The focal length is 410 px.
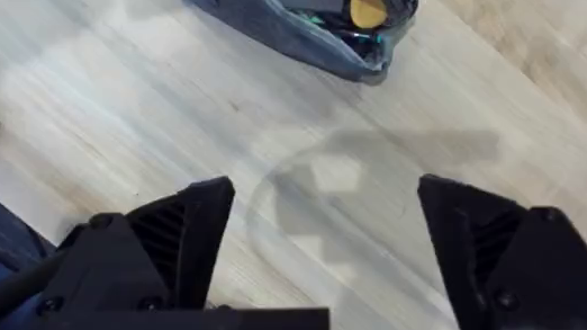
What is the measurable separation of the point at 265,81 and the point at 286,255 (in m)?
0.181

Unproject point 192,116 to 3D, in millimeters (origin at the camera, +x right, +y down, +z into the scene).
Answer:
(-103, -50, 430)

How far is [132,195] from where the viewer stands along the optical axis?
0.446 m

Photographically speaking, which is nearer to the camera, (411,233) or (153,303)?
(153,303)

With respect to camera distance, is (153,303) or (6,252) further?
(6,252)

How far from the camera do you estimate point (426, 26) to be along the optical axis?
397 mm

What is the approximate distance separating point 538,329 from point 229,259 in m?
0.372

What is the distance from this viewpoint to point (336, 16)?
0.369m

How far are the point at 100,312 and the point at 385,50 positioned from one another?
0.325 metres

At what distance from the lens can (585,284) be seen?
4.26 inches

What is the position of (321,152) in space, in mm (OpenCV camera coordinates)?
(29, -13, 421)

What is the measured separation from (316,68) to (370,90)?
5.9 cm

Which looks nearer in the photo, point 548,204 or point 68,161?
point 548,204

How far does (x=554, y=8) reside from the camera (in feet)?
1.255

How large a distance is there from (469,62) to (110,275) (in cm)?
37.9

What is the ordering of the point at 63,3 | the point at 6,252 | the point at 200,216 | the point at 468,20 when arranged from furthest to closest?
the point at 6,252 > the point at 63,3 > the point at 468,20 > the point at 200,216

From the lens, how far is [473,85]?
15.68 inches

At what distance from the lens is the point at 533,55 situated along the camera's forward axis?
0.389m

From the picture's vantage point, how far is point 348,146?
41.8 centimetres

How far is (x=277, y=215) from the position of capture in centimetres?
43.3

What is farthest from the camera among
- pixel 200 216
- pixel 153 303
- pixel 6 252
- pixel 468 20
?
pixel 6 252

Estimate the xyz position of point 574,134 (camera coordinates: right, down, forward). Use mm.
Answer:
(282, -31, 394)

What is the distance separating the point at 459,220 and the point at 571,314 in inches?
1.91
